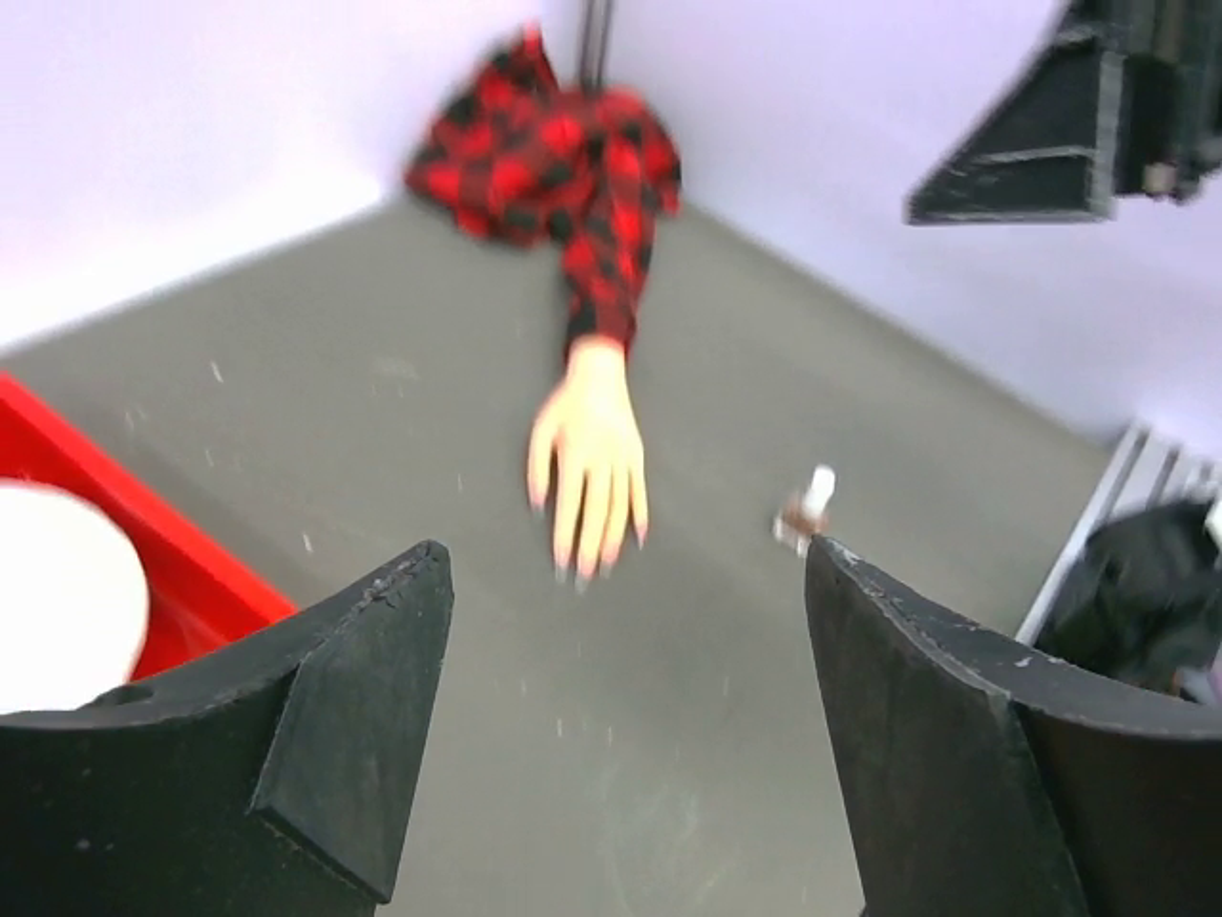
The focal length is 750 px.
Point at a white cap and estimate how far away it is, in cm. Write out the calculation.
Location: (821, 488)
Endpoints: (809, 516), (830, 467)
Span in the image = sqrt((830 - 809)^2 + (516 - 467)^2) = 53 px
True span ≈ 4.1 cm
Distance = focal length * true span / span in the image = 750 * 4.1 / 53 = 58.0 cm
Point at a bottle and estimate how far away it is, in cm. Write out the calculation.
Location: (799, 520)
Endpoints: (785, 543), (834, 475)
Span in the image = sqrt((834 - 785)^2 + (543 - 475)^2) = 84 px
True span ≈ 6.4 cm
Distance = focal length * true span / span in the image = 750 * 6.4 / 84 = 57.1 cm
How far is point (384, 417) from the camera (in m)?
0.587
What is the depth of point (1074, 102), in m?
0.264
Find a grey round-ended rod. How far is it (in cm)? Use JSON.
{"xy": [596, 29], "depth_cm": 87.3}
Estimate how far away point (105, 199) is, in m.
0.589
